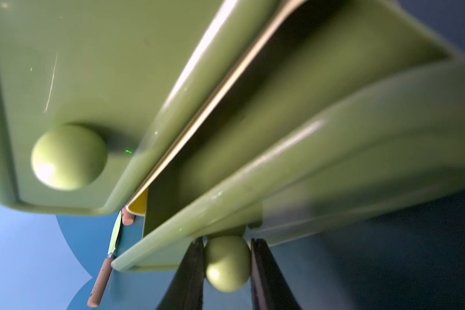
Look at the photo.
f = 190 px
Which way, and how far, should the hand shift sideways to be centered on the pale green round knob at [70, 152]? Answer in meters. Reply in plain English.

The left/right gap between the gripper fingers and the pale green round knob at [70, 152] measures 0.052 meters left.

